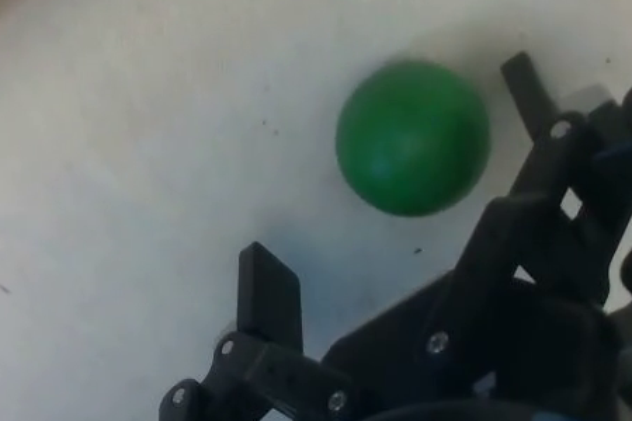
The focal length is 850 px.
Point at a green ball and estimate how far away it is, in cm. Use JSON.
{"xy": [415, 136], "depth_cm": 22.7}
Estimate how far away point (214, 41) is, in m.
0.251
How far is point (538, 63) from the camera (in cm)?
25.2
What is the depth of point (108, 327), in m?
0.338
